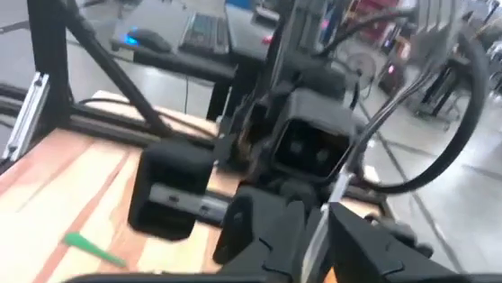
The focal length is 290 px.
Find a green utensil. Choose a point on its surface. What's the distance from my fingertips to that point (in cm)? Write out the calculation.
Where the fingertips would meet: pixel (317, 213), depth ≈ 10.9 cm
Green utensil: pixel (75, 240), depth ≈ 41.4 cm
Ahead = object depth − fingertip depth = 41.4 − 10.9 = 30.5 cm
Right of the fingertips ≈ -31.6 cm
Down from the fingertips ≈ 9.2 cm
Straight-line distance = √(ahead² + right² + down²) = √(30.5² + (-31.6)² + 9.2²) = 44.9 cm
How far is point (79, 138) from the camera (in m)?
0.573
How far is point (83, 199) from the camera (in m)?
0.470
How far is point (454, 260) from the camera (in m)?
2.422
